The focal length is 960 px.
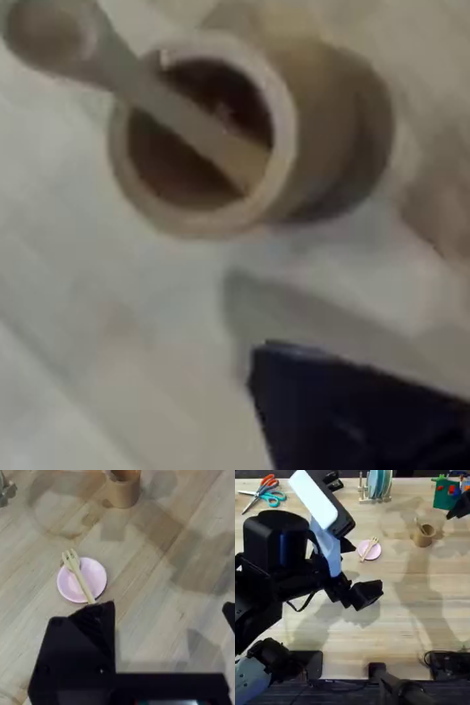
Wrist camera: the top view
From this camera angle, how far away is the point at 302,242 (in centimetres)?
33.0

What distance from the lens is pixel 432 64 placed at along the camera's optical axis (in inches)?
12.14

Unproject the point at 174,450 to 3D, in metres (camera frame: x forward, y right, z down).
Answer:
(0.360, -0.022, 0.081)

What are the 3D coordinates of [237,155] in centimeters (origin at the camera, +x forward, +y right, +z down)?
(29.4, 0.0, -2.3)

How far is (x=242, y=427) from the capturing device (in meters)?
0.35

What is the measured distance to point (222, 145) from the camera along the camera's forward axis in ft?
0.95

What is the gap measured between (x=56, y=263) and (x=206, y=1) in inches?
4.38

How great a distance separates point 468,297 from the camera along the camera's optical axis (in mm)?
315

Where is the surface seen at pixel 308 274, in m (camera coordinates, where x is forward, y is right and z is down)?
(0.331, 0.023, 0.013)

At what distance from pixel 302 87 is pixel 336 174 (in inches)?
1.86

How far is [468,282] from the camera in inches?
12.39

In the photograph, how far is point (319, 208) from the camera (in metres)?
0.33

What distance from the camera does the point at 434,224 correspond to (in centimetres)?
31.5

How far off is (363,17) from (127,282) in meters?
0.12

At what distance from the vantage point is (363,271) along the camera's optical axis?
0.33 m
